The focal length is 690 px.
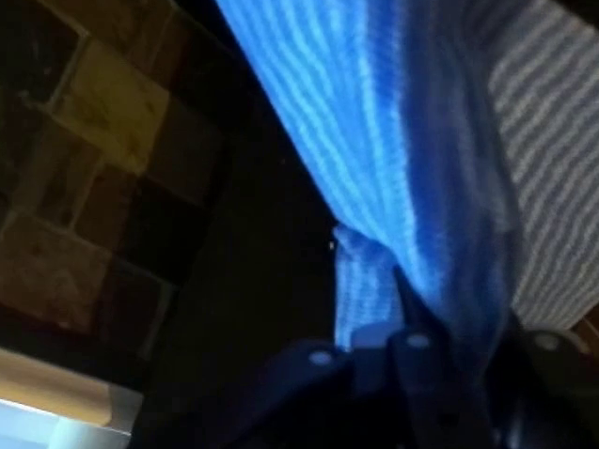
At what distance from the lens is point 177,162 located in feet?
1.262

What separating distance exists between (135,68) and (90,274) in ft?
0.364

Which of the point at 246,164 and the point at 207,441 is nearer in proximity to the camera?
the point at 207,441

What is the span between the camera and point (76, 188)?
33.7 centimetres

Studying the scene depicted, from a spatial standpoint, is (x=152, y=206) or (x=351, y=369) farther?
(x=152, y=206)

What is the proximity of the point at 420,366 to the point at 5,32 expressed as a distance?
0.274 m

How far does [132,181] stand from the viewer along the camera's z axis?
0.362 meters

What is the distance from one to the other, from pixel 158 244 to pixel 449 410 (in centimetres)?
29.4

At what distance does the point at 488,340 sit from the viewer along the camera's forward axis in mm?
133

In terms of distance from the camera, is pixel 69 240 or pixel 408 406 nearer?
pixel 408 406

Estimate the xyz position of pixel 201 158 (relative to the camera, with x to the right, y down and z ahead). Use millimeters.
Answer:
(-56, -38, 399)

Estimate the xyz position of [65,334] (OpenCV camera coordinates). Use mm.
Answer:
(-111, 53, 328)

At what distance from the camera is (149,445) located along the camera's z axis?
9.8 centimetres

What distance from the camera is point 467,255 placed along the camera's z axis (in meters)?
0.134

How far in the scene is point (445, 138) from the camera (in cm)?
13.6

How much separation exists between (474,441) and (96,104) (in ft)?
0.982

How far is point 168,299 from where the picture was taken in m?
0.376

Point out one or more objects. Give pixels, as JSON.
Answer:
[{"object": "cloth", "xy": [382, 108]}]
